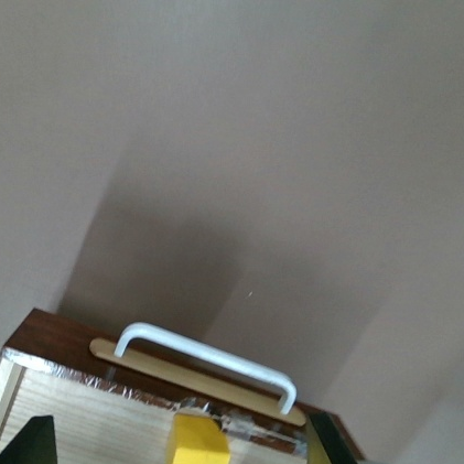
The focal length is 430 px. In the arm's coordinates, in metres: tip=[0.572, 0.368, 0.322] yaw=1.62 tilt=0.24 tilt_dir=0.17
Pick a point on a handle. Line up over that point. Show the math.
Handle: at (211, 352)
Spot straight below the gripper: (188, 219)
Gap right in the image ≈ 0.017 m
Gap up in the image ≈ -0.078 m
Image right, in the arm's axes = (cos(yaw), sin(yaw)) = (cos(1.62), sin(1.62)) = (-0.049, 0.999)
Image up, in the arm's axes = (-sin(yaw), cos(yaw)) = (-0.999, -0.049)
Move = gap right × image right + gap up × image up = 0.017 × (-0.049, 0.999) + (-0.078) × (-0.999, -0.049) = (0.077, 0.021) m
Target = tip + move = (0.572, 0.368) + (0.077, 0.021) = (0.649, 0.389) m
Length of the move = √(0.077² + 0.021²) = 0.080 m
Lined up to begin with (within 0.02 m)? 0.080 ≥ 0.02, so no
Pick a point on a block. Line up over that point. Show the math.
Block: at (196, 453)
Spot straight below the gripper: (188, 219)
Gap right in the image ≈ 0.003 m
Gap up in the image ≈ -0.155 m
Image right, in the arm's axes = (cos(yaw), sin(yaw)) = (cos(1.62), sin(1.62)) = (-0.049, 0.999)
Image up, in the arm's axes = (-sin(yaw), cos(yaw)) = (-0.999, -0.049)
Move = gap right × image right + gap up × image up = 0.003 × (-0.049, 0.999) + (-0.155) × (-0.999, -0.049) = (0.155, 0.011) m
Target = tip + move = (0.572, 0.368) + (0.155, 0.011) = (0.727, 0.379) m
Length of the move = √(0.155² + 0.011²) = 0.155 m
Lined up to begin with (within 0.02 m)? 0.155 ≥ 0.02, so no
